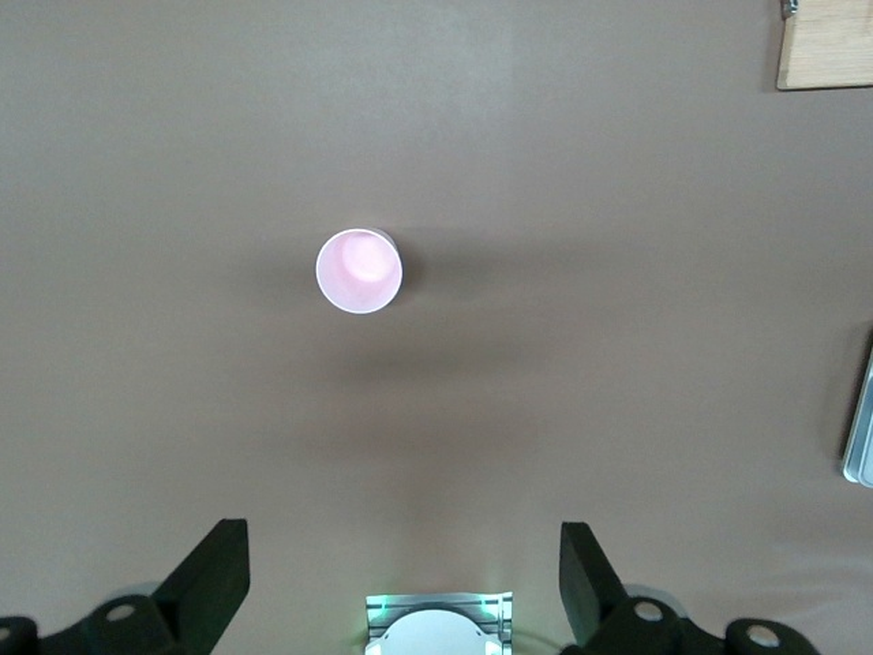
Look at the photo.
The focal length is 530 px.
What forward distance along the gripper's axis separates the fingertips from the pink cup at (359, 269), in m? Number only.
0.383

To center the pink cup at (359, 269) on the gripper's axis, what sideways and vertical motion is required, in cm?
left: 7.3, up: 9.4

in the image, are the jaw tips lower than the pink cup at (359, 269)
yes

